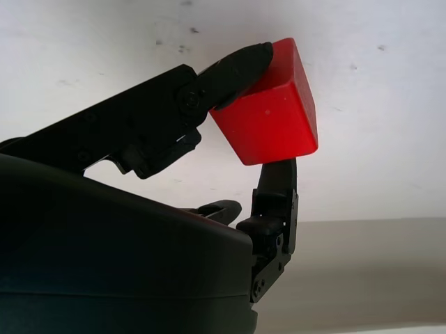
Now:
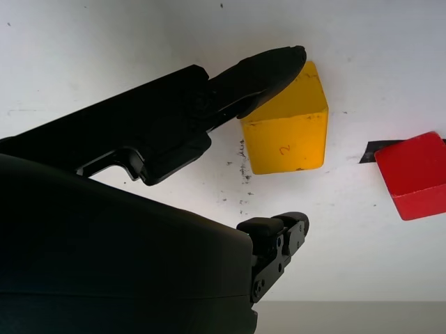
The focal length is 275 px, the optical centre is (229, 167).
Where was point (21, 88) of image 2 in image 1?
out of view
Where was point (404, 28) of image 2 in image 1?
out of view
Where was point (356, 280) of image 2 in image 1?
[310, 189]
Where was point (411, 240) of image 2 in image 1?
[376, 130]
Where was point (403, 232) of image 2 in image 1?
[372, 116]
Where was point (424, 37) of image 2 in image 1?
out of view
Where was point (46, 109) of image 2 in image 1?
out of view
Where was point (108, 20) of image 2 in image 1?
out of view
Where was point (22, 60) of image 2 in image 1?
out of view
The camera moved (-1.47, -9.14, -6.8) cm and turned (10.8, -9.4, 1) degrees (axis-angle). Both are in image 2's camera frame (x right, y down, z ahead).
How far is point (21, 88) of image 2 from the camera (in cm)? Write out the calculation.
In image 1: out of view, so can't triangulate
Depth by eye ≈ 19.1 cm
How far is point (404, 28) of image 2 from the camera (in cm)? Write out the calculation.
In image 1: out of view, so can't triangulate
Depth by eye ≈ 15.3 cm
